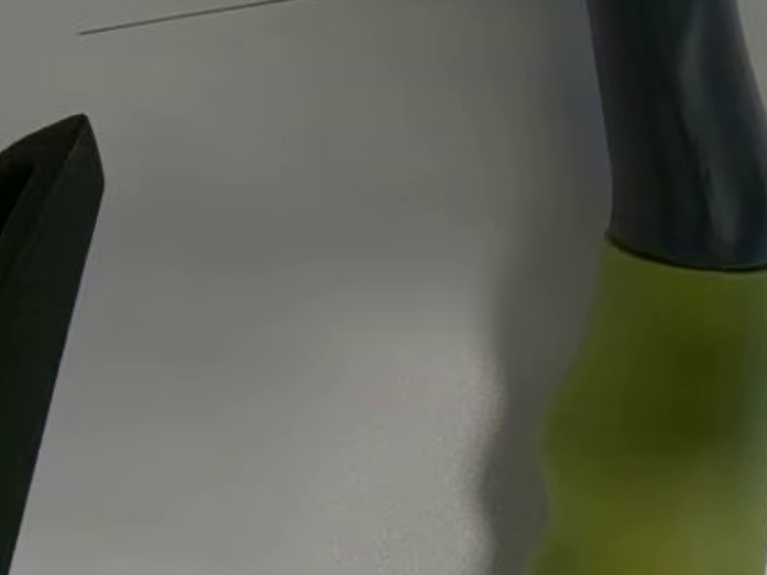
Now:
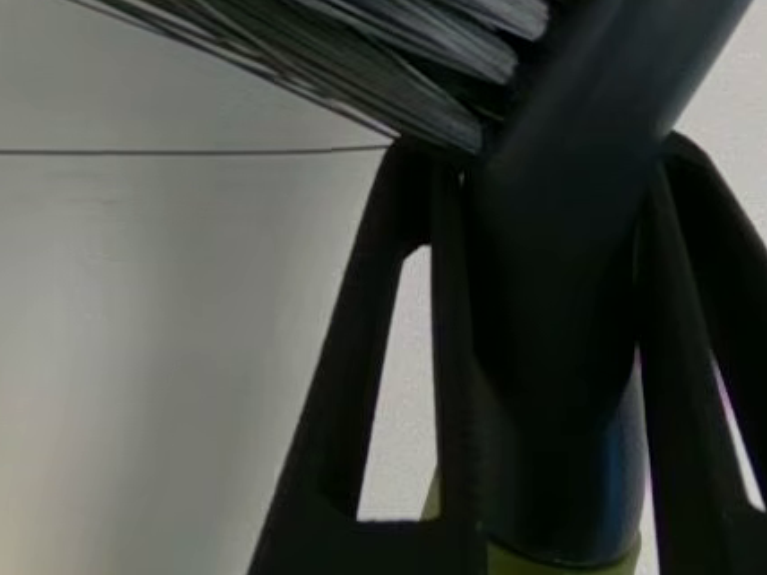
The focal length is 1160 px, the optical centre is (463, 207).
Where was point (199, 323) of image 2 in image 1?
out of view
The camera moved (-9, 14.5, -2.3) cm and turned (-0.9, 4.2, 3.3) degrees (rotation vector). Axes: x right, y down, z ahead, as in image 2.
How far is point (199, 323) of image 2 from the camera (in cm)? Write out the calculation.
Match in image 1: out of view, so can't triangulate
Estimated depth ≈ 19.2 cm
